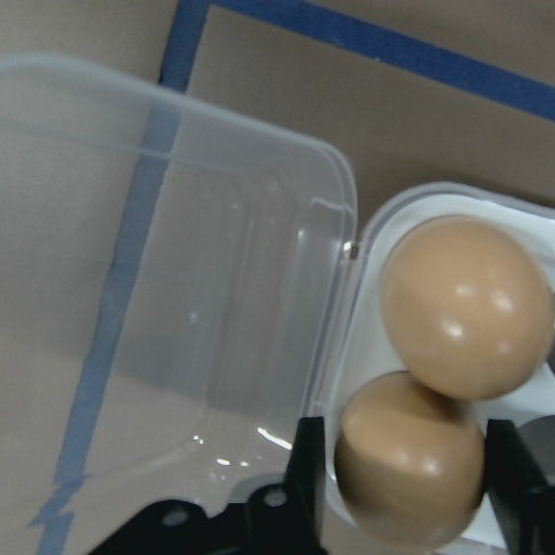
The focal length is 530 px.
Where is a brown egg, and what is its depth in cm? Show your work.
Position in the image: (409, 445)
Edge pixels: (341, 427), (478, 504)
Apparent span = √((478 - 341)² + (504 - 427)²) = 157 px
Physical span ≈ 3.9 cm
Distance = focal length × physical span / apparent span = 530 × 3.9 / 157 = 13.2 cm
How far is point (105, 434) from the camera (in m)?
0.194
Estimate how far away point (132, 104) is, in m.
0.177
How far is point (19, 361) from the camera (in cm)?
19.1
